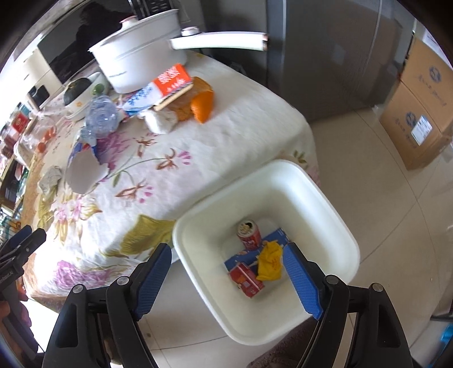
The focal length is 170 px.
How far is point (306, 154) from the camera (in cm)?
26.6
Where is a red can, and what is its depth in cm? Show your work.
Location: (250, 235)
Edges: (241, 240), (258, 229)
Size in the image = √((258 − 241)² + (240 − 229)²) = 20 px
True size ≈ 4.7 cm
Distance from the camera = focal length × true size ÷ size in the image = 170 × 4.7 ÷ 20 = 40.0 cm
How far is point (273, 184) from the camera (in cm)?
30.7
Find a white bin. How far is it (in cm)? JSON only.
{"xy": [323, 200], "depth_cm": 23.0}
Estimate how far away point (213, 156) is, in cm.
22.0
